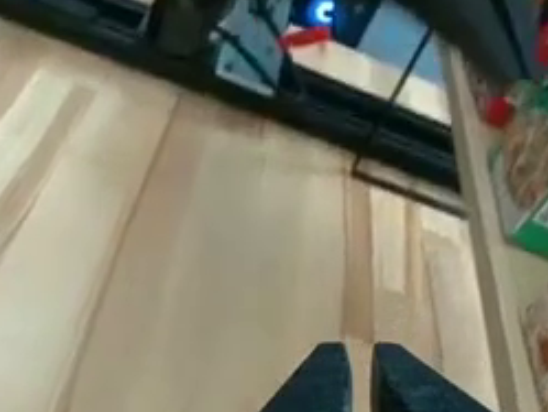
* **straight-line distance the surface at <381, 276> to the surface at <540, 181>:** 21cm
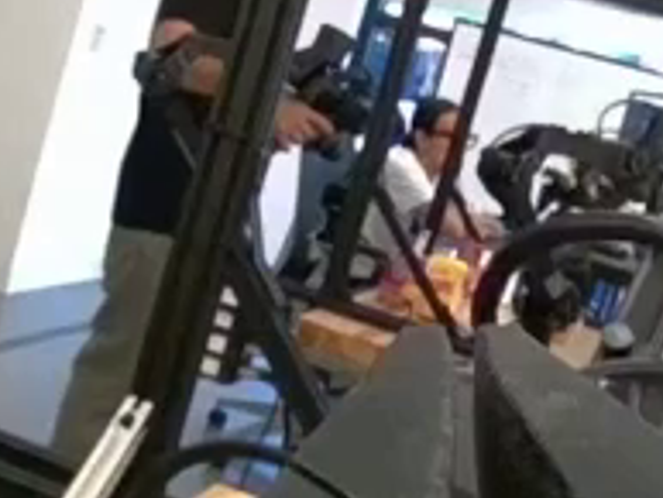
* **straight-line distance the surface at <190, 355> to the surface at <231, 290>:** 5cm
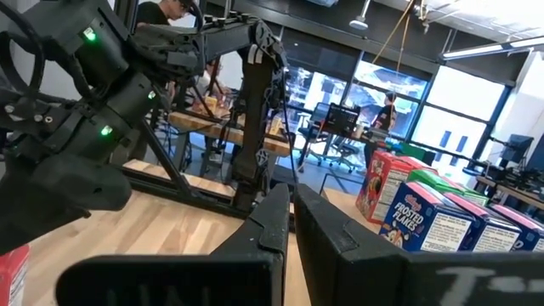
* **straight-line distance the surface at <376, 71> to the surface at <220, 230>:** 445cm
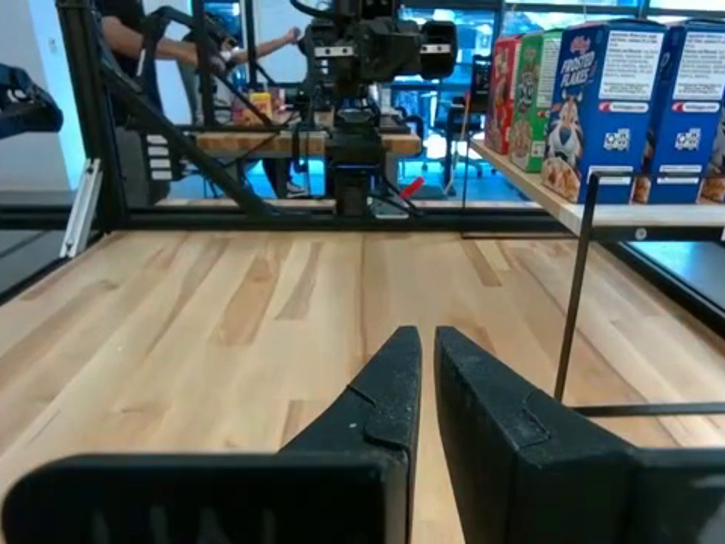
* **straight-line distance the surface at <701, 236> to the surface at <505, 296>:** 18cm
